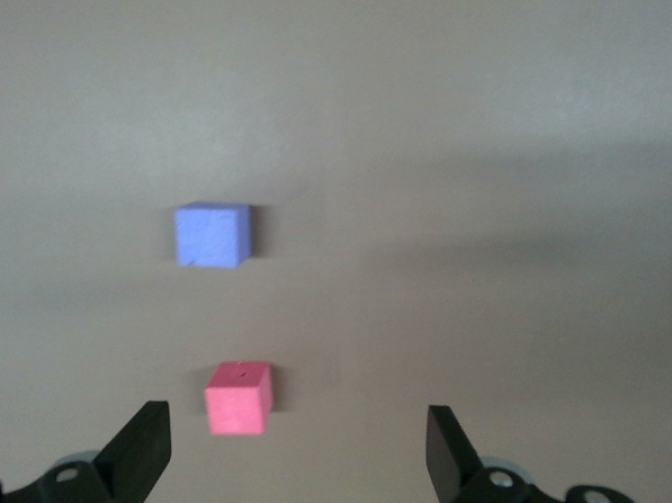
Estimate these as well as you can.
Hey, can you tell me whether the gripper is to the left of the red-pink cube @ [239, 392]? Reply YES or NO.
NO

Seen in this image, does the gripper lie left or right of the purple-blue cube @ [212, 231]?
right

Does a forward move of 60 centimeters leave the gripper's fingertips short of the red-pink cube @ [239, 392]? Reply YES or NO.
NO

